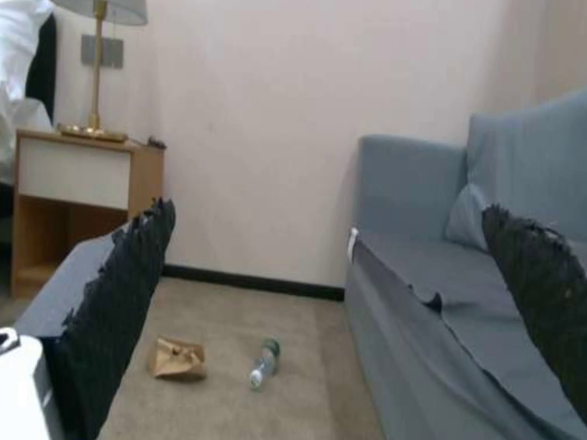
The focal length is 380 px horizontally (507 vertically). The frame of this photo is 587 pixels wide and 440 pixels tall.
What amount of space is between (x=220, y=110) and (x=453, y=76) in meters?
1.030

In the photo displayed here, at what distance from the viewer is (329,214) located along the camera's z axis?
168.9 centimetres

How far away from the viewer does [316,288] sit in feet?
5.626

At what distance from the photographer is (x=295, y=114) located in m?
1.649

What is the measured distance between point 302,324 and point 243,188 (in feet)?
1.731

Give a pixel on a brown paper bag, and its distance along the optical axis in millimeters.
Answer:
(178, 357), 1008 millimeters

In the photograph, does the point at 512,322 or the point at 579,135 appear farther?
the point at 579,135

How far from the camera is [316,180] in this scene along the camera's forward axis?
1.675 meters

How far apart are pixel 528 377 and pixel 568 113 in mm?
898

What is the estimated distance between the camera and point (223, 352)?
1173 mm

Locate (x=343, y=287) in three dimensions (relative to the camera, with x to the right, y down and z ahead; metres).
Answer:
(0.232, 0.230, 1.718)

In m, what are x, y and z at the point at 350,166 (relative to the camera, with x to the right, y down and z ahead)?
(0.257, -0.180, 1.671)

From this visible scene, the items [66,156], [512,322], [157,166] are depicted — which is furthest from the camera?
[157,166]

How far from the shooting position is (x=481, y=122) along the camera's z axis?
1459mm

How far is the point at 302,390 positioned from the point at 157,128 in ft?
3.550

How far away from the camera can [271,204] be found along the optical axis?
1.679 m

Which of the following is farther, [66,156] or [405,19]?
[405,19]

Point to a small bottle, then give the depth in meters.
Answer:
[264, 362], 1.072 meters

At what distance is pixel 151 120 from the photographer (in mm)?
1642
